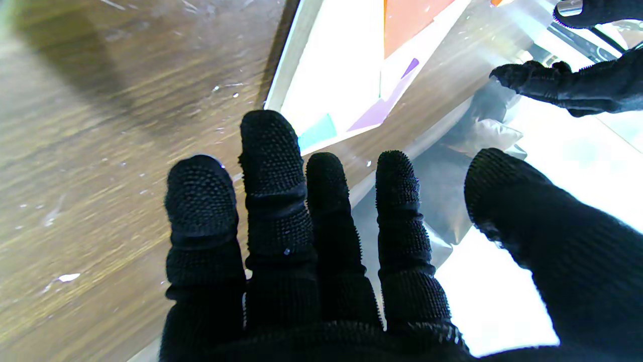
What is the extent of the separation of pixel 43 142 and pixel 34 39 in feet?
0.115

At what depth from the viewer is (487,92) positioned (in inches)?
30.69

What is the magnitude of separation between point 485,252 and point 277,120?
0.630 metres

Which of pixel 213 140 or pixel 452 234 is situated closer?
pixel 213 140

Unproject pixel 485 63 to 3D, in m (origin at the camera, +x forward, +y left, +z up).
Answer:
(0.519, -0.298, 0.218)

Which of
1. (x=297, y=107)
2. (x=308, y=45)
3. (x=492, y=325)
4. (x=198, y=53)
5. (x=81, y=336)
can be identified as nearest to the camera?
(x=198, y=53)

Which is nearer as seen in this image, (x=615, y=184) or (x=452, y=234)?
(x=452, y=234)

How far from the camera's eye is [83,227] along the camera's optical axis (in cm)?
12.5

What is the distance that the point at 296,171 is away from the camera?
0.251ft

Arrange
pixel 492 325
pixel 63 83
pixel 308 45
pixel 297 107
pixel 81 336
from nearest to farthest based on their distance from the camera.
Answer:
pixel 63 83
pixel 308 45
pixel 297 107
pixel 81 336
pixel 492 325

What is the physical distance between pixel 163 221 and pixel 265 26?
0.129 meters

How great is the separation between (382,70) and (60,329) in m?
0.278

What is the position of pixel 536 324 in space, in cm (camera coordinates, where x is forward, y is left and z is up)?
(51.8, -39.8, -27.8)

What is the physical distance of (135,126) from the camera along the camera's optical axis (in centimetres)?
10.6

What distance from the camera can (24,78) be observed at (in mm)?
71

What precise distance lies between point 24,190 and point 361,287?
0.406ft

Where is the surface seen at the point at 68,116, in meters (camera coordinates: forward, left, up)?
(0.086, 0.083, 0.020)

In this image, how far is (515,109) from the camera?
82.9 cm

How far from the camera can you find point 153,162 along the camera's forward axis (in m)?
0.126

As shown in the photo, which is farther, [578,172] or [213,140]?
[578,172]

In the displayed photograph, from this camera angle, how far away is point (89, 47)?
77mm

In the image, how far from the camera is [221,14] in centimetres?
9.6

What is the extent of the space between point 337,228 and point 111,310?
21.1 cm
